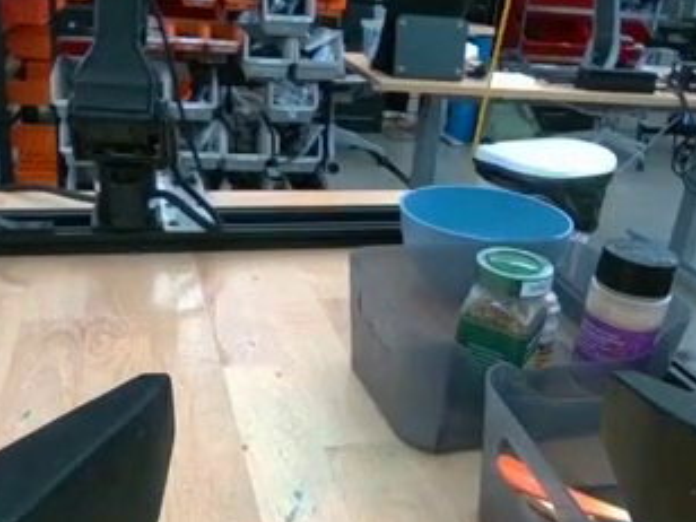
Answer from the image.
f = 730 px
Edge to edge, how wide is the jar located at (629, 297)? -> around 0.046 m
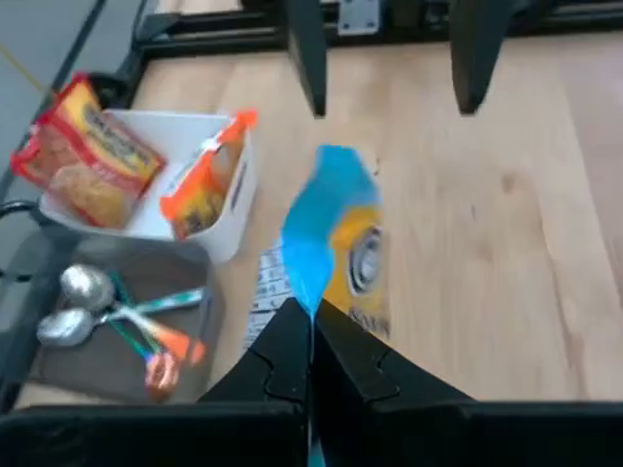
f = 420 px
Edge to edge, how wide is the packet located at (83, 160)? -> around 0.125 m
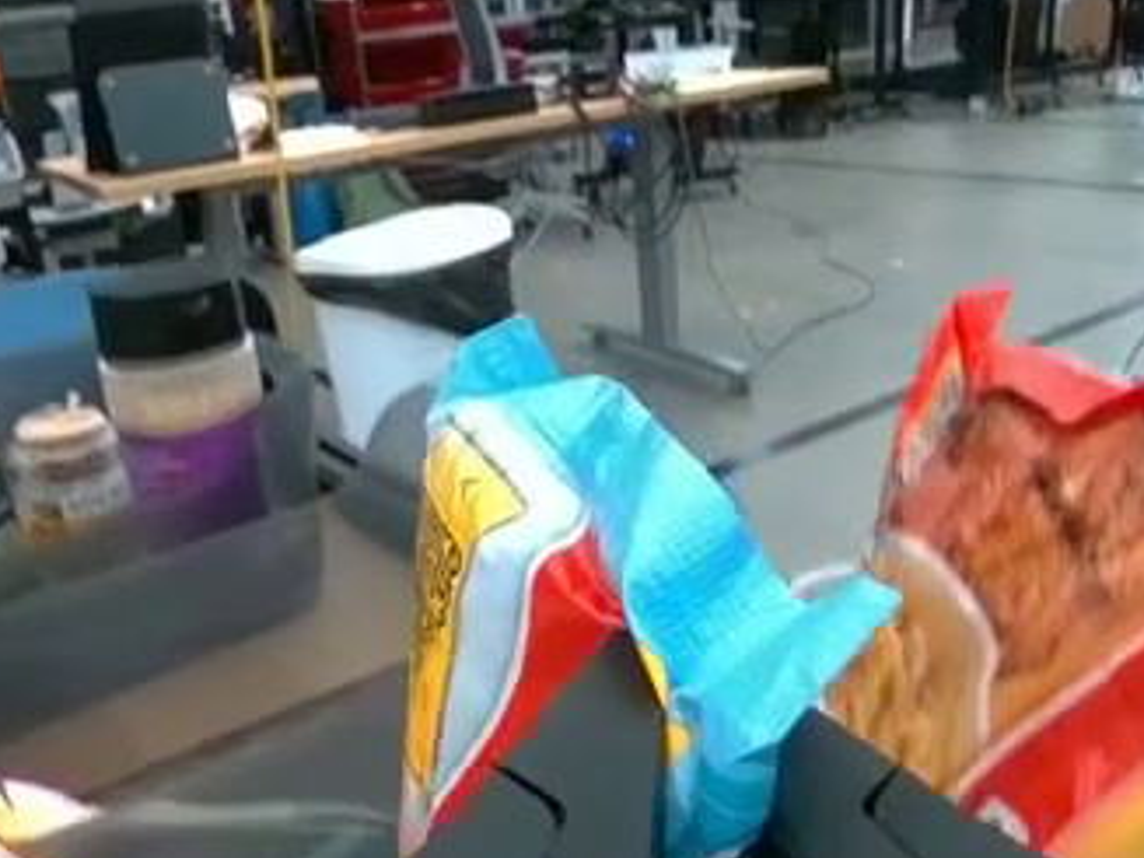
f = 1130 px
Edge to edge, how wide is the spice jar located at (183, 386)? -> around 0.045 m
